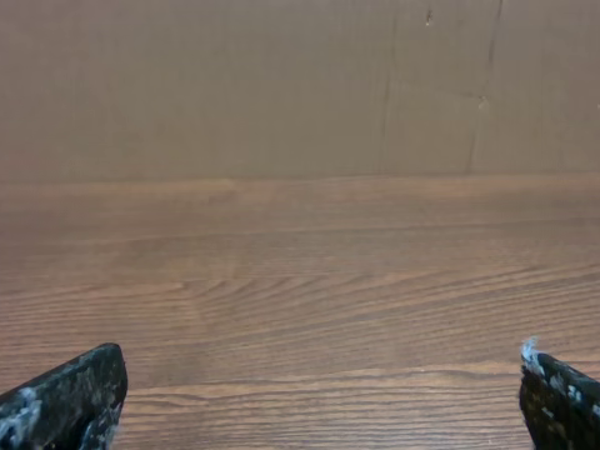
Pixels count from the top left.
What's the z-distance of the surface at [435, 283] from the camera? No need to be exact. It's 39 cm away.
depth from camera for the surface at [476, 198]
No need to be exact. It's roughly 56 cm from the lens.
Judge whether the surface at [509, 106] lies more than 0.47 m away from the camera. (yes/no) yes
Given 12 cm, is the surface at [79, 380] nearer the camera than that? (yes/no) yes
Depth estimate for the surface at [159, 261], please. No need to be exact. Around 43 cm.
